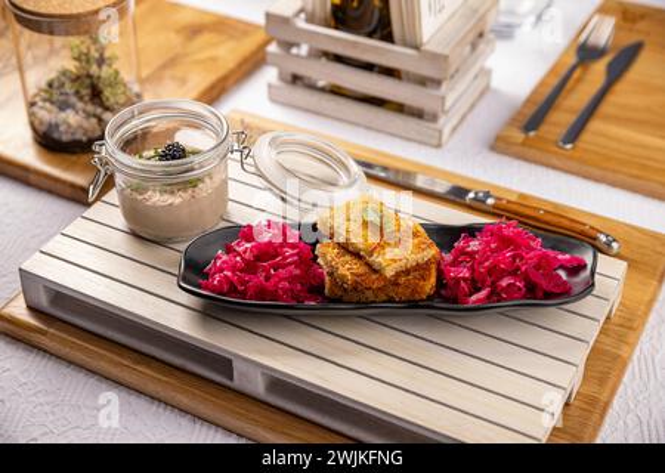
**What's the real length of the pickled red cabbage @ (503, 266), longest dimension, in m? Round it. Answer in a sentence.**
Measured end to end, the pickled red cabbage @ (503, 266) is approximately 0.09 meters.

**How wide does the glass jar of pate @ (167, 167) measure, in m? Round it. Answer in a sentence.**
The breadth of the glass jar of pate @ (167, 167) is about 0.10 meters.

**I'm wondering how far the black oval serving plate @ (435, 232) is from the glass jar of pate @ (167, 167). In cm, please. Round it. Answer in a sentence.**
The direct distance between the glass jar of pate @ (167, 167) and the black oval serving plate @ (435, 232) works out to 19 centimeters.

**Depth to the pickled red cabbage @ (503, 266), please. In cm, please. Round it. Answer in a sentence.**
Seen from the camera, the pickled red cabbage @ (503, 266) lies at a depth of 99 centimeters.

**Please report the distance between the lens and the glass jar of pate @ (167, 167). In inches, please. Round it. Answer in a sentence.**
The glass jar of pate @ (167, 167) is at a depth of 40 inches.

